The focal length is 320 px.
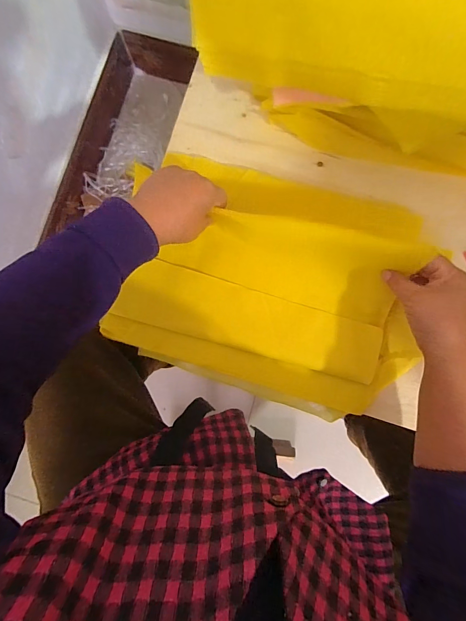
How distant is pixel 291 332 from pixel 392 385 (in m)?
0.149

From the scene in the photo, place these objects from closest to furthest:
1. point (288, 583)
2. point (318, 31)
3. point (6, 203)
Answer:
1. point (288, 583)
2. point (318, 31)
3. point (6, 203)

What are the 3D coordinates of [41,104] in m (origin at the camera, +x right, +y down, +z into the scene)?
(-0.398, -0.429, 0.656)

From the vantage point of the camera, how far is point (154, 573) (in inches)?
7.74

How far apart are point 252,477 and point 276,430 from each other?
0.573 meters

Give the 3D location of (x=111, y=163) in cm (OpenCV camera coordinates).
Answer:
(-33.8, -41.3, 88.3)

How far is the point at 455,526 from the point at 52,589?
0.317m

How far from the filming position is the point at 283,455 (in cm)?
78.8

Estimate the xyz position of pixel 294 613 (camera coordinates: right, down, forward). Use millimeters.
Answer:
(37, 179, 190)

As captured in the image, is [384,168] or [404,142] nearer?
[404,142]

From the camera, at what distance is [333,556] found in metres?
0.244

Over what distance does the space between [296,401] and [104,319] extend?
0.275m

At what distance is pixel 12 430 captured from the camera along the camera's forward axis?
0.279m

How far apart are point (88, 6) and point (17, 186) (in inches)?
17.11

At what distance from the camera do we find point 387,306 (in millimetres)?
398

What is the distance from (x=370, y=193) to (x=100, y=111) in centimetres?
75.1

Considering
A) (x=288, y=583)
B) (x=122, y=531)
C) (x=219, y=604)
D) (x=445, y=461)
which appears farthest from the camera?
(x=445, y=461)

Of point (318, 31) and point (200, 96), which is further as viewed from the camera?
point (200, 96)

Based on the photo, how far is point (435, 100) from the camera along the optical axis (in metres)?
0.285

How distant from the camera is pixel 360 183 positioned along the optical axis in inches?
17.10

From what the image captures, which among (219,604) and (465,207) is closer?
(219,604)

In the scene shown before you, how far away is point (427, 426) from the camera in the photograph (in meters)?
0.322

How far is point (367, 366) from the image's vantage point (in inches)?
15.62
